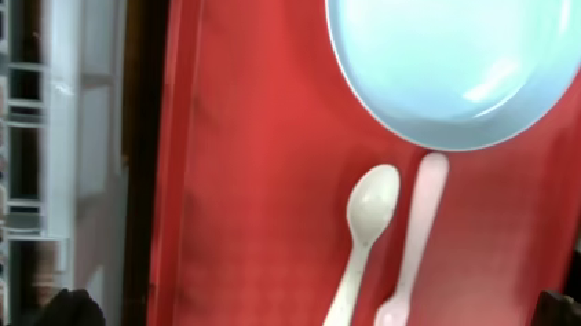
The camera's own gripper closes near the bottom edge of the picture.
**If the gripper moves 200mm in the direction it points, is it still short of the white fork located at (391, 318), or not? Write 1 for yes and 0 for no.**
0

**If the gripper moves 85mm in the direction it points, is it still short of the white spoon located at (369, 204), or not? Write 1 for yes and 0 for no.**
1

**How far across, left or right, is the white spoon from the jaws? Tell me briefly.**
For the white spoon: 34mm right.

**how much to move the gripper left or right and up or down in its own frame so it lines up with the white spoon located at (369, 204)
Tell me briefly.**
It's 34mm right and 83mm down in the gripper's frame.

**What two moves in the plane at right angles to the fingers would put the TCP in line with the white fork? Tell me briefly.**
Move the gripper 53mm right and 170mm down.

